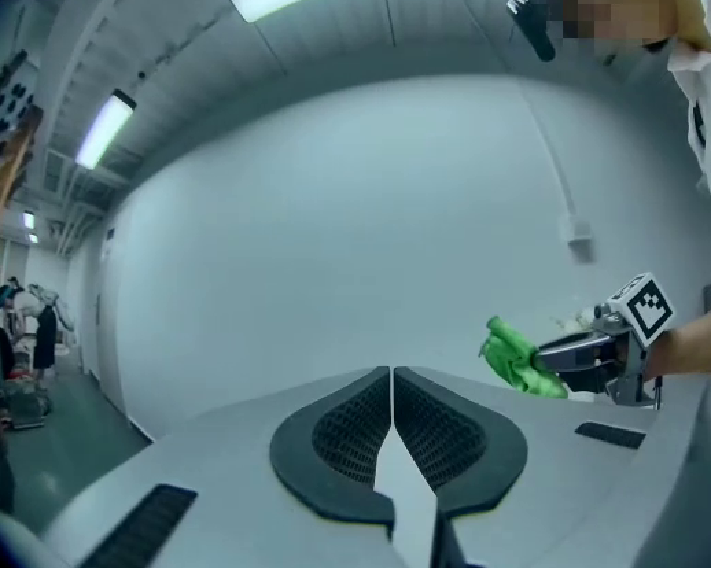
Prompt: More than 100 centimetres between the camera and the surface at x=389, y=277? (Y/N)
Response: N

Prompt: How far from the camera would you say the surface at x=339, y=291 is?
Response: 69.3 centimetres

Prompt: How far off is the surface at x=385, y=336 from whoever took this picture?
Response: 63.7 centimetres

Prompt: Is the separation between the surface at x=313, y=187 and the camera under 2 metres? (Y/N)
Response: Y

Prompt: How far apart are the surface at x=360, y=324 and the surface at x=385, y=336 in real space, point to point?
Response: 8.8 centimetres

